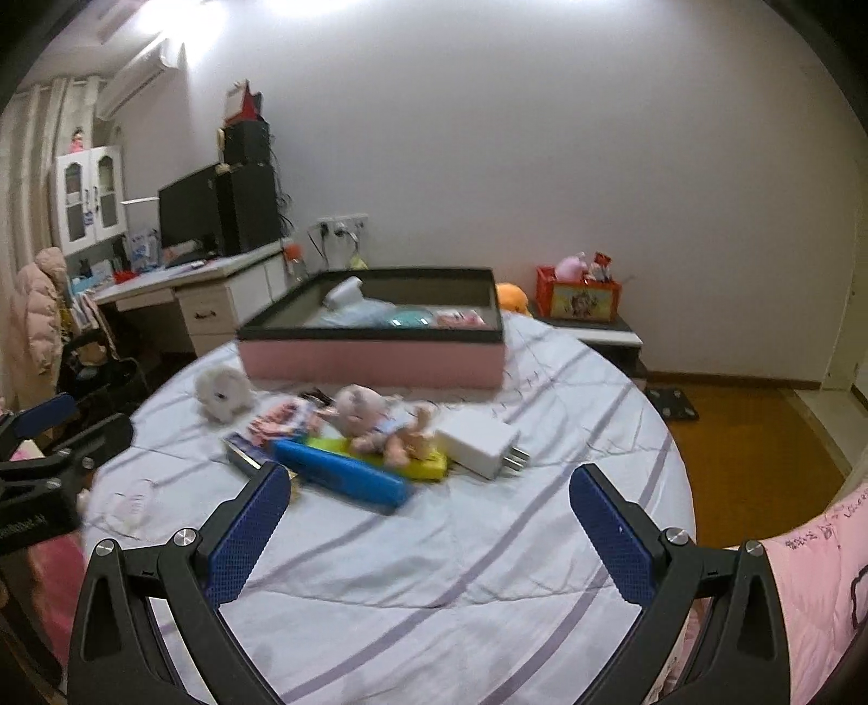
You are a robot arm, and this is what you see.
Q1. Q: distance between the long blue plastic case near (x=342, y=475) and the white plug-in charger near (x=480, y=440) (mm)?
A1. Approximately 93 mm.

Q2. The white plug-in charger near (x=480, y=440) length (mm)?
A2. Approximately 67 mm.

Q3. How far from the camera would you say the long blue plastic case near (x=342, y=475) is (mm)?
A3. Approximately 202 mm.

